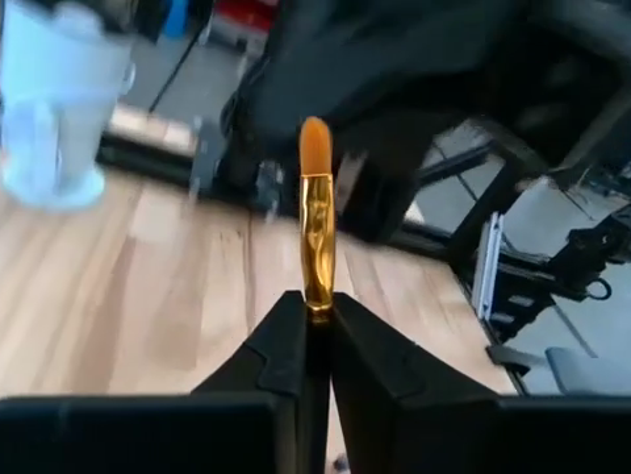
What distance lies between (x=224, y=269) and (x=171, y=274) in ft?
0.201

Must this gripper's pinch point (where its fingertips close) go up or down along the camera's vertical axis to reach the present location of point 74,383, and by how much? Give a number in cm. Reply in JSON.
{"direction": "down", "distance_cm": 9.0}

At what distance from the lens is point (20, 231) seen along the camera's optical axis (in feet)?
1.266

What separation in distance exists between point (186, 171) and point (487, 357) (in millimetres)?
455

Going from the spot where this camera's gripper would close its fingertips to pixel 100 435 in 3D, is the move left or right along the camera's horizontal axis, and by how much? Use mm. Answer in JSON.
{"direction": "left", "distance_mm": 18}

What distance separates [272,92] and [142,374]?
11.66 inches

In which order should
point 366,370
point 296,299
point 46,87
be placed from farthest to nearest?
1. point 46,87
2. point 296,299
3. point 366,370

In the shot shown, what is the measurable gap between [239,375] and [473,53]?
0.431ft

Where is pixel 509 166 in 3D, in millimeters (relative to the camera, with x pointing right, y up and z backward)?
(263, 96, -605)

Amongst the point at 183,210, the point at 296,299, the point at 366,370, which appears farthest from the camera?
the point at 183,210

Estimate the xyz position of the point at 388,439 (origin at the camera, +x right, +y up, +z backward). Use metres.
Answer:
(0.010, -0.029, -0.062)

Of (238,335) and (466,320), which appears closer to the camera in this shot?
(238,335)

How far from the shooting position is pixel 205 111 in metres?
2.854

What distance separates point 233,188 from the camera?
1.855 feet

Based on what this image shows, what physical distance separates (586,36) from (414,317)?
17.18 inches

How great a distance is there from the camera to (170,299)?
15.82 inches

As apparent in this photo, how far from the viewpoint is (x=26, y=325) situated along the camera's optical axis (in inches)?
12.52

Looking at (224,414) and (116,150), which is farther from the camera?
(116,150)

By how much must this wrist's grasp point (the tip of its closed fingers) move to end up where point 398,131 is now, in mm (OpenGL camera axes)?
(30, 60, -53)

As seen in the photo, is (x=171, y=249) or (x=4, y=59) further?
(x=171, y=249)

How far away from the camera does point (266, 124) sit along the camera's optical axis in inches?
4.37

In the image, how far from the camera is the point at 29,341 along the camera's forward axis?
1.016ft

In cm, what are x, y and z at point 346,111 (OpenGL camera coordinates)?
(0.9, 3.8, -13.0)

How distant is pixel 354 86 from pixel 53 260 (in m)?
0.367

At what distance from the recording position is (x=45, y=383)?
0.291 m

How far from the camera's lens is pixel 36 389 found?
28.7 cm

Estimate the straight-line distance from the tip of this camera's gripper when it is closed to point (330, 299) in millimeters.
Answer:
16
